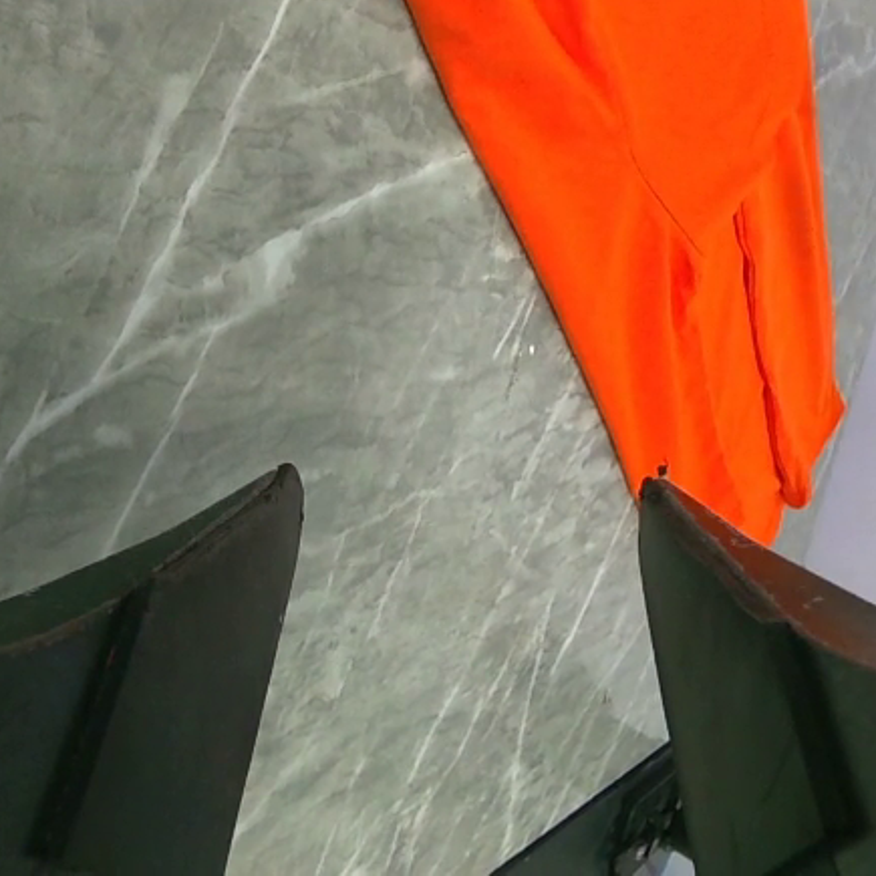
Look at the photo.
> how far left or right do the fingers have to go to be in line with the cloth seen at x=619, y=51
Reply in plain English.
Probably 4.5 centimetres to the right.
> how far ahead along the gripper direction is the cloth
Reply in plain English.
That'd be 18.5 centimetres.
